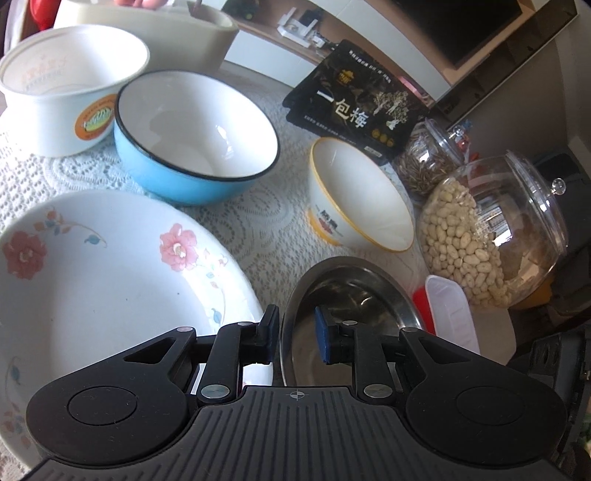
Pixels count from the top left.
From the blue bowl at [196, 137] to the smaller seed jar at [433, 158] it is 450 mm.
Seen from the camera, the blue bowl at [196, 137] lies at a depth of 243 mm.
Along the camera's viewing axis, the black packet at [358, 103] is 412 mm out.
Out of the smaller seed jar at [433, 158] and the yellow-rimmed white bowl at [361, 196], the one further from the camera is the smaller seed jar.
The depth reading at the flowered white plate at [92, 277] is 144 mm.
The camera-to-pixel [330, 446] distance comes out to 43 mm.
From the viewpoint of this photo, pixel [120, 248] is 161 mm away.
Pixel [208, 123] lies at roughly 239 mm from the camera.
